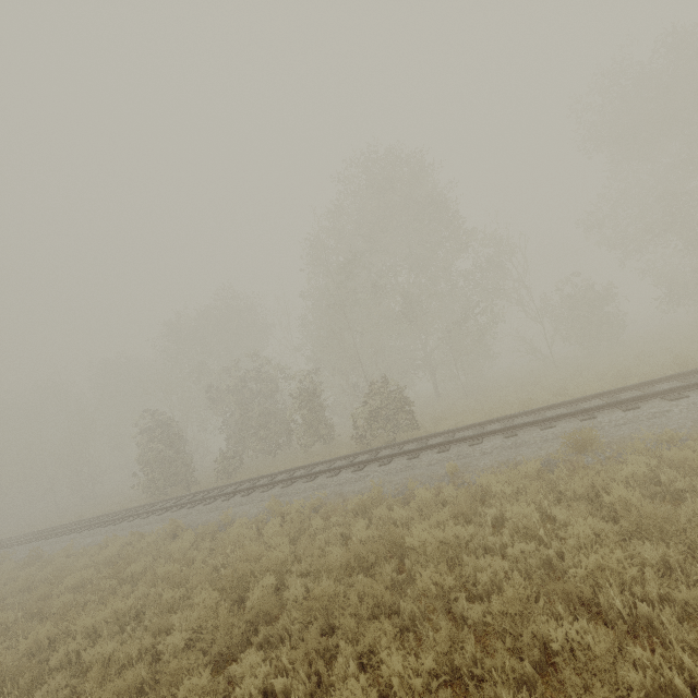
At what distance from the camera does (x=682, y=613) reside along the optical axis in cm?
360

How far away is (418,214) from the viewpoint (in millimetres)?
22188

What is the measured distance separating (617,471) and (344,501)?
6672 millimetres

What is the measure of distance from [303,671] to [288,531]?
4.68 meters

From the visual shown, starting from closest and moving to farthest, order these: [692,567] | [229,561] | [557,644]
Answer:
[557,644]
[692,567]
[229,561]

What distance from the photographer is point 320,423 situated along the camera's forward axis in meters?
18.6

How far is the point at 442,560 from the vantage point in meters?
5.56

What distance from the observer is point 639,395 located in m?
9.16

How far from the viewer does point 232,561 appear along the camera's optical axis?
8.55m

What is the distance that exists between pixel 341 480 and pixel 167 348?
29.7 m

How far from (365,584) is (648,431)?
7031 mm

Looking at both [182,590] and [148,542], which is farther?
[148,542]

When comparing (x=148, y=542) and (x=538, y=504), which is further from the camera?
(x=148, y=542)

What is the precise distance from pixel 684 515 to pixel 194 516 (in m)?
14.5

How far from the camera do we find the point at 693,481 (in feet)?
18.3

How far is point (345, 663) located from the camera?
4.33 m

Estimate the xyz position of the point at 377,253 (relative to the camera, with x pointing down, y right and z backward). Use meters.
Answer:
(-6.44, 1.95, -23.56)

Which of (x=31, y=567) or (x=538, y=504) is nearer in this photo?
(x=538, y=504)

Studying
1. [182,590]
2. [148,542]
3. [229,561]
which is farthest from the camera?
[148,542]

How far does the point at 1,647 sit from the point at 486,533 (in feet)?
36.4

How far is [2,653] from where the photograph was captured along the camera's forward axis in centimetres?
720

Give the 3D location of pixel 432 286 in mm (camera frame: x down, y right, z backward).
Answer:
(-4866, 6473, -27078)
